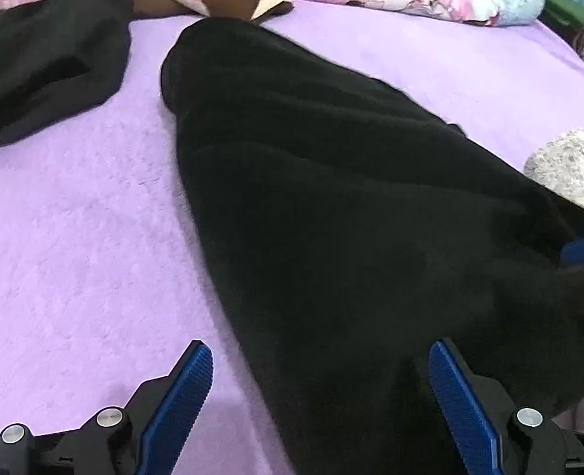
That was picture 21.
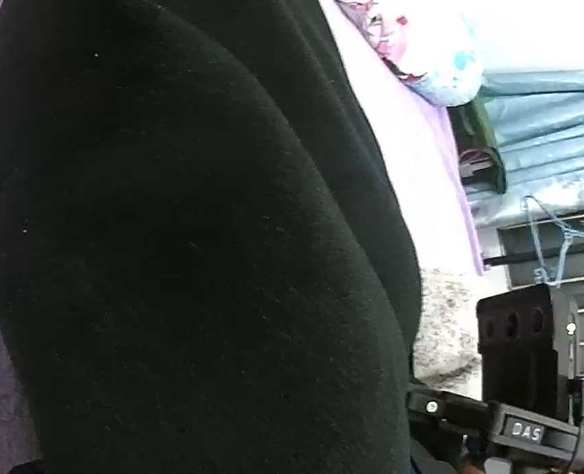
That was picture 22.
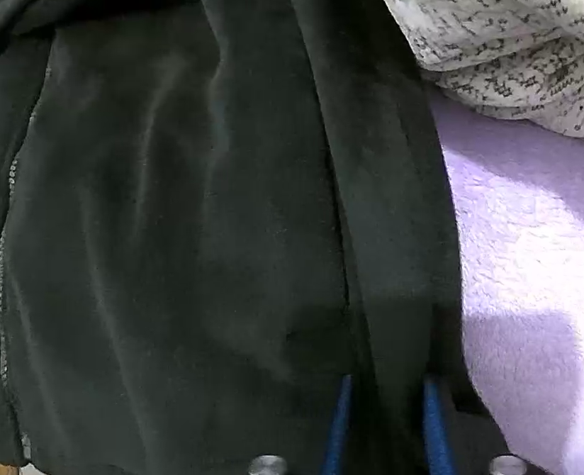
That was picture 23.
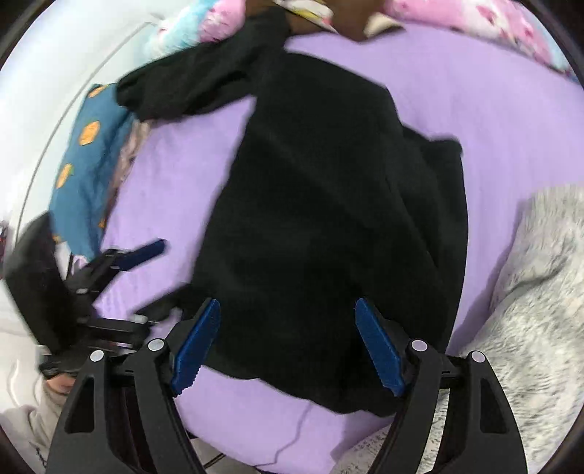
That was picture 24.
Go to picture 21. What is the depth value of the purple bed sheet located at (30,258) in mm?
Somewhere near 240 mm.
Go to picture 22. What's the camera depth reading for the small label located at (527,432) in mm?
Close to 150 mm.
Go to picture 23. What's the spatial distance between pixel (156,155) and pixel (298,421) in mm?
The distance is about 110 mm.
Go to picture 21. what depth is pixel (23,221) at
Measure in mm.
Looks like 258 mm.
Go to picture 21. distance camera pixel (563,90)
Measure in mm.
About 638 mm from the camera.
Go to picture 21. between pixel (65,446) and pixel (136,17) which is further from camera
Pixel (136,17) is the farther one.
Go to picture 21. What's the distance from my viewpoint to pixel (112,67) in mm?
Pixel (112,67) sits about 363 mm away.
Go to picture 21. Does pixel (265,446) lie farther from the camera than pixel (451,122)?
nope
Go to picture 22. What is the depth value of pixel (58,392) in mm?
70 mm.
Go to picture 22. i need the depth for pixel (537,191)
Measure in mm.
Pixel (537,191) sits about 1413 mm away.
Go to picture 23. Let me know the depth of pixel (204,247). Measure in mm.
Estimated at 148 mm.
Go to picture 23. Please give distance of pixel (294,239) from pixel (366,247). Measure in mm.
I get 25 mm.
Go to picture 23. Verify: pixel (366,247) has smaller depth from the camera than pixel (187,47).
yep
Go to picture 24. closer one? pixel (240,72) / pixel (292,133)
pixel (292,133)
